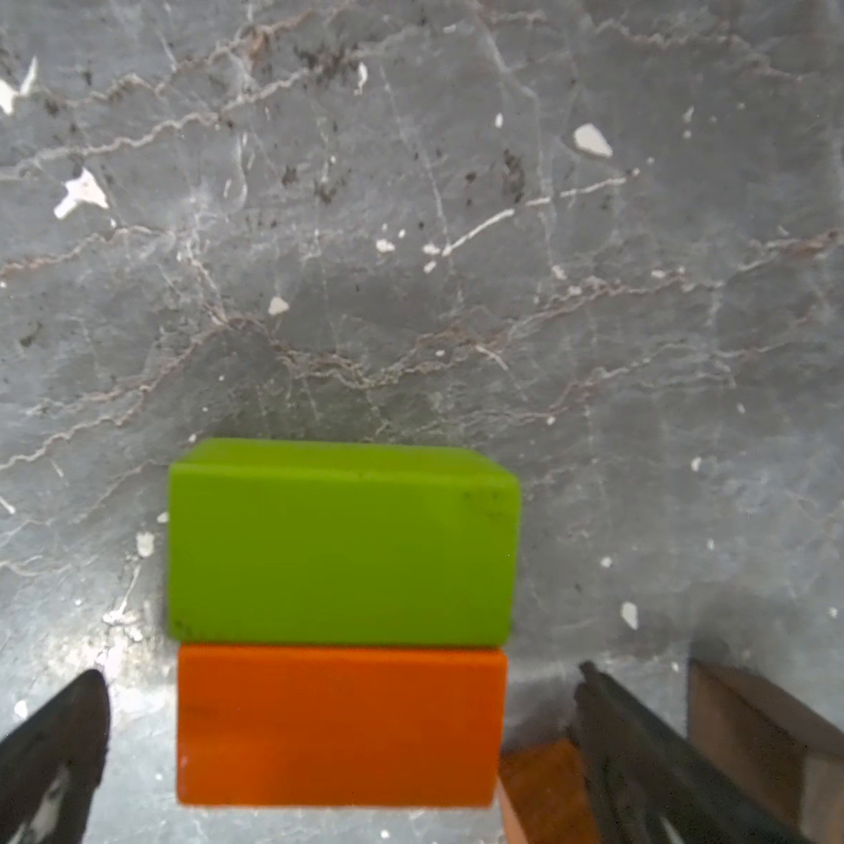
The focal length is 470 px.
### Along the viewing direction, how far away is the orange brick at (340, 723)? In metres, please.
0.08 metres

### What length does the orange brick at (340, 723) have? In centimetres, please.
6 centimetres

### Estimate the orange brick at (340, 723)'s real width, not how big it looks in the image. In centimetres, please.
3 centimetres

